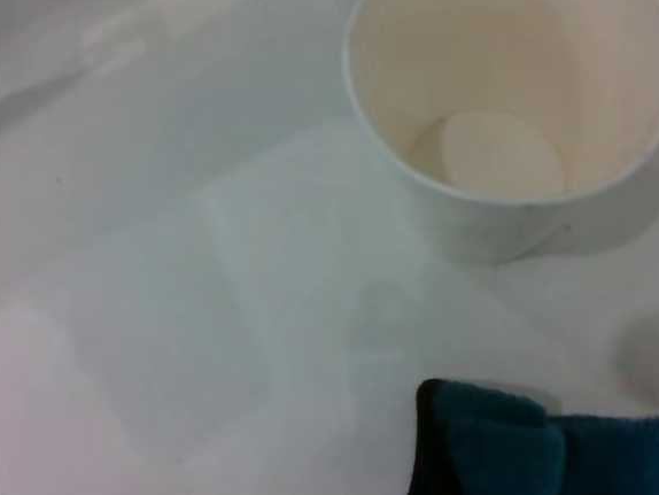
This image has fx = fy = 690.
> How far off is the table at <379, 311> from whoever took this picture?
[A] 38.2 centimetres [B] 64.6 centimetres [C] 22.6 centimetres [D] 13.3 centimetres
C
> Depth to the point at <138, 191>, please.
[A] 24.8 centimetres [B] 11.7 centimetres
A
> What depth does the camera see the point at <276, 120> at?
[A] 37.2 centimetres [B] 24.9 centimetres
B
> What's the distance to the point at <649, 240> from the camera position?
[A] 10.4 centimetres [B] 22.2 centimetres [C] 47.6 centimetres
B
> How far is the table at <379, 311> located from the point at <649, 240>?
[A] 8.8 centimetres [B] 19.0 centimetres
A
